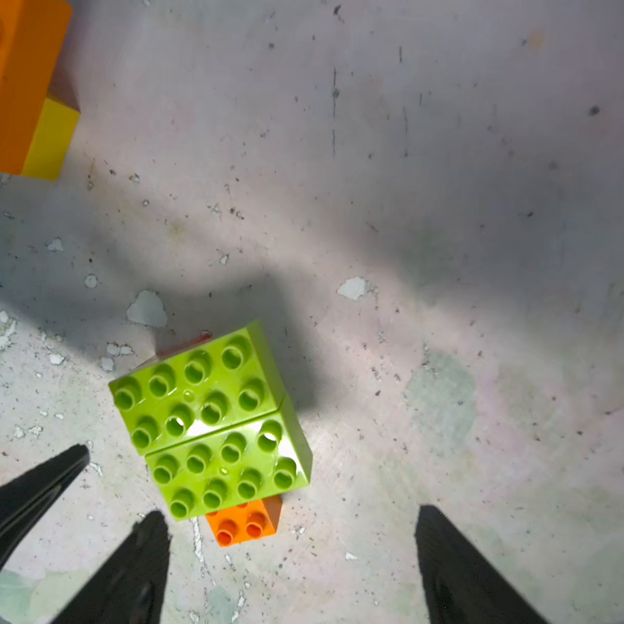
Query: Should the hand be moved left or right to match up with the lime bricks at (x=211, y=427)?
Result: Hmm, left.
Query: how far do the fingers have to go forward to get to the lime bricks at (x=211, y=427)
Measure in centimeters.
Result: About 4.2 cm, forward only.
